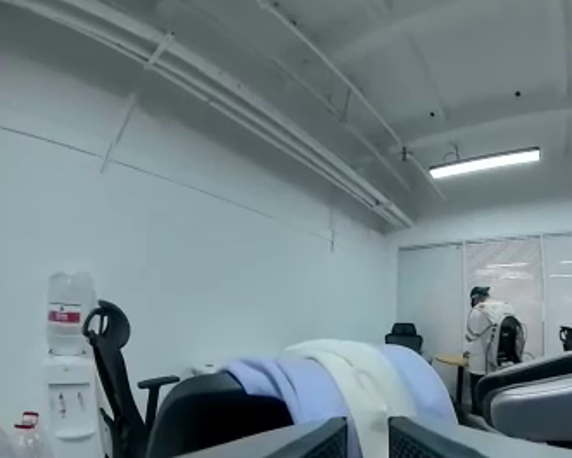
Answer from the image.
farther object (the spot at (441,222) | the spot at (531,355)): spot at (441,222)
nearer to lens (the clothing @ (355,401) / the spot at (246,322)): clothing @ (355,401)
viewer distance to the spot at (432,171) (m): 2.57
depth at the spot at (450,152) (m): 3.17
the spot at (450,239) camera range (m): 3.25
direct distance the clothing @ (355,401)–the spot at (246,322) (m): 2.29
